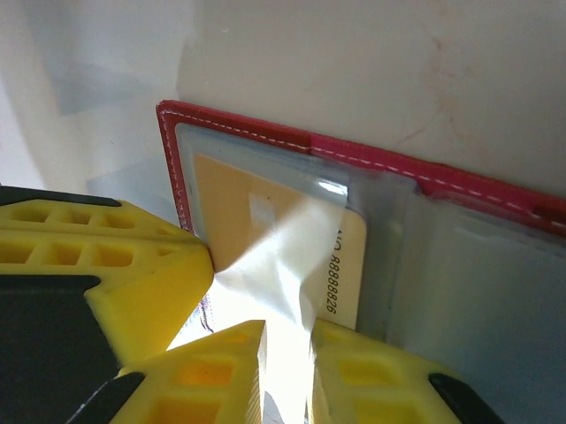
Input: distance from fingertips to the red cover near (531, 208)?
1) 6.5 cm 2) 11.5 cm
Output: 1
